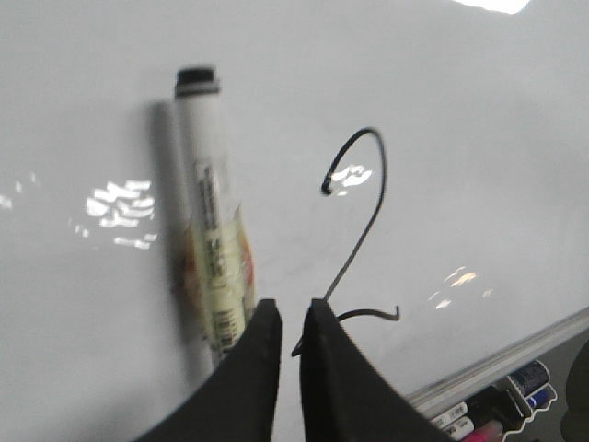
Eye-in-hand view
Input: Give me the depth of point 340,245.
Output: 22.4 centimeters
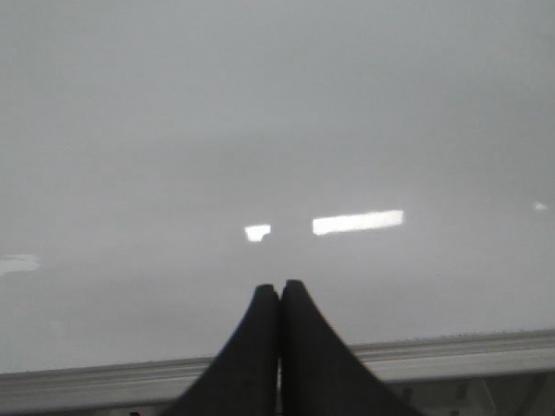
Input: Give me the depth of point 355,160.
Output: 23.1 centimeters
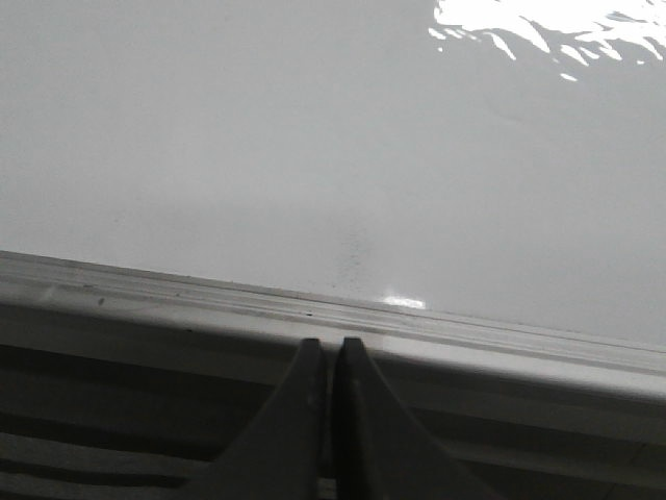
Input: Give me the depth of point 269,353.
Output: 19.2 centimeters
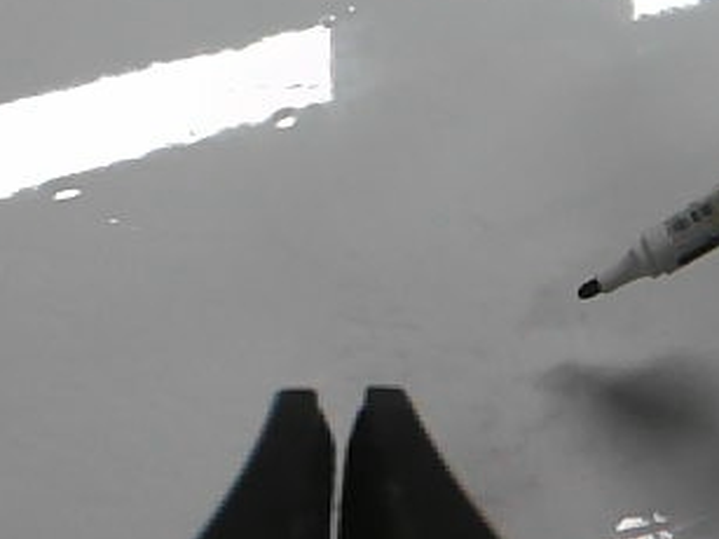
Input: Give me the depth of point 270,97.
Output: 37.2 centimeters
